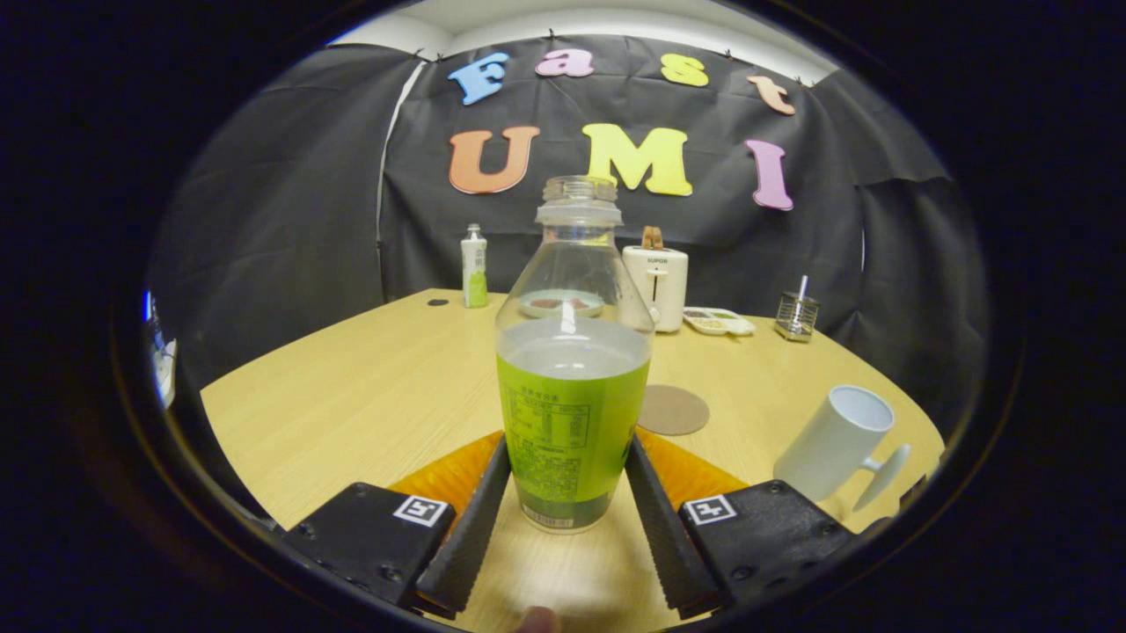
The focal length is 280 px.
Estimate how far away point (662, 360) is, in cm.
39.4
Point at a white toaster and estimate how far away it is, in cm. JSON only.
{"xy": [658, 266], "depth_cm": 46.7}
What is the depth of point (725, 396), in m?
0.299
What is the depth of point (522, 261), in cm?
80.6
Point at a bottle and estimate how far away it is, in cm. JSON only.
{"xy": [573, 317], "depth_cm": 9.4}
